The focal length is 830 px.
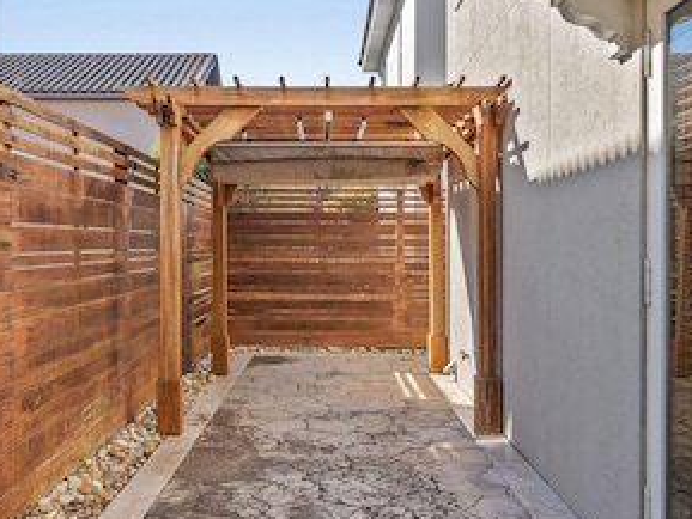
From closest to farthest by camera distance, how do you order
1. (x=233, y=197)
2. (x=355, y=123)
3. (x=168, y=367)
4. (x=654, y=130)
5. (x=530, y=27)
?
(x=654, y=130)
(x=530, y=27)
(x=168, y=367)
(x=355, y=123)
(x=233, y=197)

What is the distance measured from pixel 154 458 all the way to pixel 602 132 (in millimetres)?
4464

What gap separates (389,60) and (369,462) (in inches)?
501

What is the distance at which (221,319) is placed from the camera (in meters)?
11.7

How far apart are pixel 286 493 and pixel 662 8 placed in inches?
160

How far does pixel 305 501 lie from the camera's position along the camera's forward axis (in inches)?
231

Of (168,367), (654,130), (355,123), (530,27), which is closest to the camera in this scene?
(654,130)

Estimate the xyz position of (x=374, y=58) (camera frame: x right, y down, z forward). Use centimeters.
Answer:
(72, -507, 2069)

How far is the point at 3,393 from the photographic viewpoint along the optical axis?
4813mm

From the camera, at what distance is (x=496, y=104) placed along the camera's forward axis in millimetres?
7914

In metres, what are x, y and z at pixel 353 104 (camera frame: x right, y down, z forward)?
(0.07, -1.48, 7.79)

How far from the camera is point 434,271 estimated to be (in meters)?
12.0

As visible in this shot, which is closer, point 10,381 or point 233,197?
point 10,381

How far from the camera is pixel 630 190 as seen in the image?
4428 millimetres

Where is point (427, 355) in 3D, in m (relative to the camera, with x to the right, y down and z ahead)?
(1.22, 1.43, 12.47)

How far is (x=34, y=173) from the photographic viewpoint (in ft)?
17.6

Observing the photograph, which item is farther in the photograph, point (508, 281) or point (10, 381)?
point (508, 281)

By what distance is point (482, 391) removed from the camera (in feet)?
25.8

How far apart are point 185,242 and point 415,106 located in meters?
4.10

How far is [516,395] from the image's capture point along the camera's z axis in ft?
23.8

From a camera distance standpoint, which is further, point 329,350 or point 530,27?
point 329,350

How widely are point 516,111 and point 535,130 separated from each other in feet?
2.73

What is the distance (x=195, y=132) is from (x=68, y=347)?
337 centimetres
